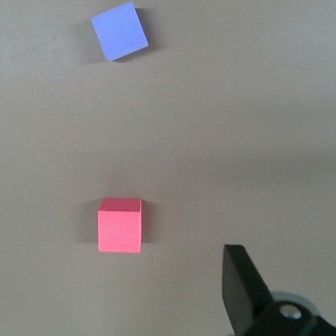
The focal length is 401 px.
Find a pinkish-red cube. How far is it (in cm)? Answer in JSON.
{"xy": [120, 225], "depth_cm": 57.3}
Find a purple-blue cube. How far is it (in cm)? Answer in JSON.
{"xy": [120, 31], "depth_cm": 53.6}
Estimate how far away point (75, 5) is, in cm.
59.2
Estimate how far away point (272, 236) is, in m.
0.621
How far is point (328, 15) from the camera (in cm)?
57.4
